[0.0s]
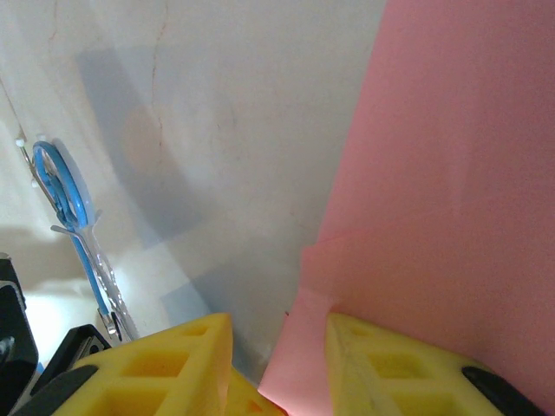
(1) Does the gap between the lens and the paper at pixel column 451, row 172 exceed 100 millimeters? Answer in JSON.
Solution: {"estimate": false}
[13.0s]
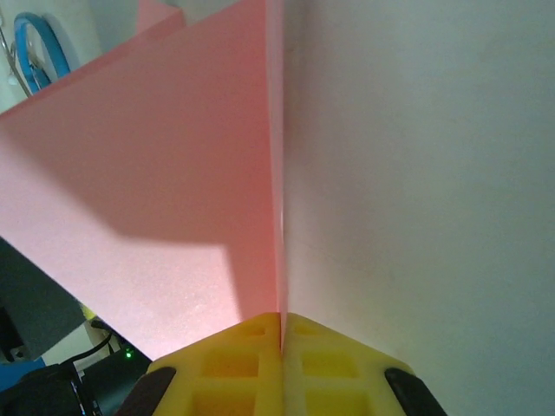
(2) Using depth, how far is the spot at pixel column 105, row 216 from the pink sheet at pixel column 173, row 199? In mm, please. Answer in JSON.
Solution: {"estimate_mm": 24}
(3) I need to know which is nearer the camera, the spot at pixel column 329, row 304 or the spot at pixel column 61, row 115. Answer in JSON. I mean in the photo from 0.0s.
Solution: {"estimate": "spot at pixel column 329, row 304"}
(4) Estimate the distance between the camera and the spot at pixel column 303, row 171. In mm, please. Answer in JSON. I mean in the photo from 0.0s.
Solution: {"estimate_mm": 82}
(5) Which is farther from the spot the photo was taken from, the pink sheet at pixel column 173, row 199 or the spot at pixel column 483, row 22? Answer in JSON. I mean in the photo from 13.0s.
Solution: {"estimate": "pink sheet at pixel column 173, row 199"}
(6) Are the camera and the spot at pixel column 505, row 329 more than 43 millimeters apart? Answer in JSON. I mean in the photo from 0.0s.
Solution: {"estimate": true}
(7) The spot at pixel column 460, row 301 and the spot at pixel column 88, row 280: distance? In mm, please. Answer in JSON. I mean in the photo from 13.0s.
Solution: {"estimate_mm": 119}
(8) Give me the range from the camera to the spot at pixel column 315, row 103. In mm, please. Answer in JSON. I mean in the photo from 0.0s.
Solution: {"estimate_mm": 71}
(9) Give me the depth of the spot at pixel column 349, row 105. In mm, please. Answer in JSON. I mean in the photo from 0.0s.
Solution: {"estimate_mm": 65}
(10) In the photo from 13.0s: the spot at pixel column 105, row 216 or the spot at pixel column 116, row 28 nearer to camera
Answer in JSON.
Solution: {"estimate": "spot at pixel column 105, row 216"}
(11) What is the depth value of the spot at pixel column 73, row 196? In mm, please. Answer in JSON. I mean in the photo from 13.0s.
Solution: {"estimate_mm": 106}
